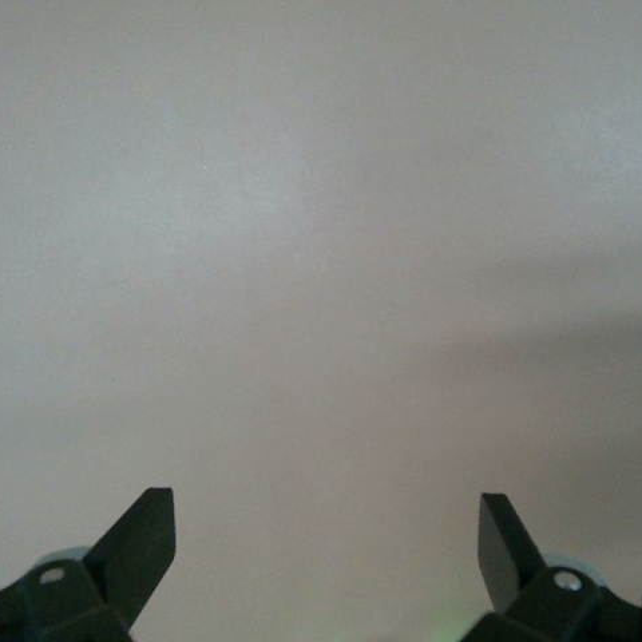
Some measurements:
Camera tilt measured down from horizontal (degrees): 78
